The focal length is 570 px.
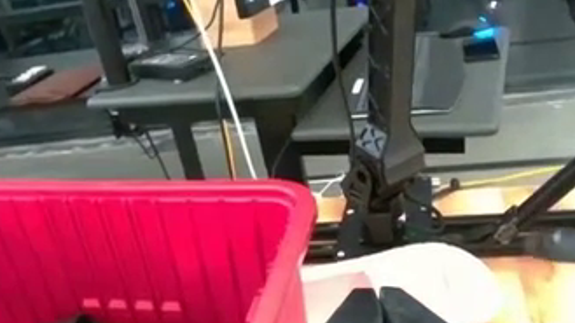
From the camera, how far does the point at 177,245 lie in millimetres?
580

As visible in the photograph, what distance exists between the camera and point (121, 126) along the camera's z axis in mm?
1228

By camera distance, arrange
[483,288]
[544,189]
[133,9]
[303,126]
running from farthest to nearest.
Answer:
[133,9] → [303,126] → [544,189] → [483,288]

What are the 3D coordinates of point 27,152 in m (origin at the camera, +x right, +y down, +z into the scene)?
(-1.742, -0.048, 3.893)

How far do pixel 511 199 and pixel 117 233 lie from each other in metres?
0.541

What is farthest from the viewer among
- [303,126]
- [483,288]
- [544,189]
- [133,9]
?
[133,9]

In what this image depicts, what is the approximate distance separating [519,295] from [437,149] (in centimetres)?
40.1

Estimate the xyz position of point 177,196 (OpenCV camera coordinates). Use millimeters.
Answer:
(-108, 36, 562)

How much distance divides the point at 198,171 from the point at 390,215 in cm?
186.2

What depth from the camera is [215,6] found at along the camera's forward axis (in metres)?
1.261

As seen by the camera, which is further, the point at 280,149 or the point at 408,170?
the point at 280,149

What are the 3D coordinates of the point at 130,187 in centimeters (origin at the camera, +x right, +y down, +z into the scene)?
(-15.9, 2.8, 58.3)

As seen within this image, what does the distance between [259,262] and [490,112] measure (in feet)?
2.027

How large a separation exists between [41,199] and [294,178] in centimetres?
58.6

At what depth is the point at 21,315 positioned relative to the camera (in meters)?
0.672

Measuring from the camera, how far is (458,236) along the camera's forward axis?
722mm

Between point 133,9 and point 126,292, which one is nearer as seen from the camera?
point 126,292

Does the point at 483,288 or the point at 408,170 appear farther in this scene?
the point at 408,170

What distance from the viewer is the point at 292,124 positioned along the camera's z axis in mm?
1073

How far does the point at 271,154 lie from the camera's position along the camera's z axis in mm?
1095

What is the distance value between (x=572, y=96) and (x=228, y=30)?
2810 millimetres

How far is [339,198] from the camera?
88.6 cm

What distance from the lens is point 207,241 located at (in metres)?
0.569
